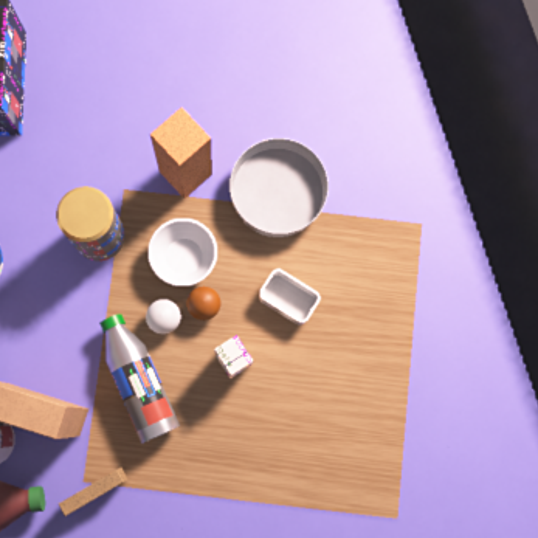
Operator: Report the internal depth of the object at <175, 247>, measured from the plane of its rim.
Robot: 31 millimeters
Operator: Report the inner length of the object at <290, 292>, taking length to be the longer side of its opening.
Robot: 64 millimeters
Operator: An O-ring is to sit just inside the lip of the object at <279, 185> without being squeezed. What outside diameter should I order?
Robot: 123 millimeters
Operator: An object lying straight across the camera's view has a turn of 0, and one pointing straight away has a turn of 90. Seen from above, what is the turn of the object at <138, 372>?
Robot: 65°
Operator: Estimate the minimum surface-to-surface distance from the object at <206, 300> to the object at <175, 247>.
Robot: 7 millimeters
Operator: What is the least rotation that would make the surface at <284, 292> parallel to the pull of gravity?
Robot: 89°
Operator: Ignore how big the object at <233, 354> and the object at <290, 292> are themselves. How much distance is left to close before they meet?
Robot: 60 millimeters
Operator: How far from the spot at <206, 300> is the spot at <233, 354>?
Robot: 84 millimeters
